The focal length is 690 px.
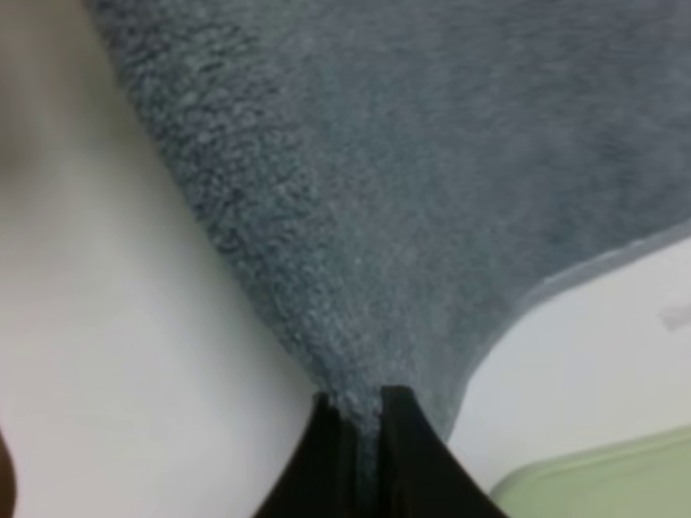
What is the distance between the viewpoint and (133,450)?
0.271m

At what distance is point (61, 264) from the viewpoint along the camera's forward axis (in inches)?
9.85

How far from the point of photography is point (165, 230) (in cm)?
24.9

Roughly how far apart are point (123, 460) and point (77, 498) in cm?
2.4

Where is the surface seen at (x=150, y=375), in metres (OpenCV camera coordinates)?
(-0.074, 0.044, 0.264)

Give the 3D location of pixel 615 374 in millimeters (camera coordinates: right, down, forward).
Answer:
(107, 46, 277)

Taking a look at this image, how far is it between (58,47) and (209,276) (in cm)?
9.1

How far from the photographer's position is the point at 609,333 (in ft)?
0.893

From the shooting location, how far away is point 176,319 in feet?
0.849

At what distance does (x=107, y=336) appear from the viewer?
259 mm

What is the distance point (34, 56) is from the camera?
0.758 feet

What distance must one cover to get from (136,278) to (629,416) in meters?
0.201

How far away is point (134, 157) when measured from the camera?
24.2 cm

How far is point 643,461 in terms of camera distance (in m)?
0.287

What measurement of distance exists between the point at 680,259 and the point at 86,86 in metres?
0.223

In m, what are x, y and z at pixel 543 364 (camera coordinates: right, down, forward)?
(0.078, 0.041, 0.274)

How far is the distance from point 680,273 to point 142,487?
0.225m

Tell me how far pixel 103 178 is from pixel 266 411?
10.6 cm
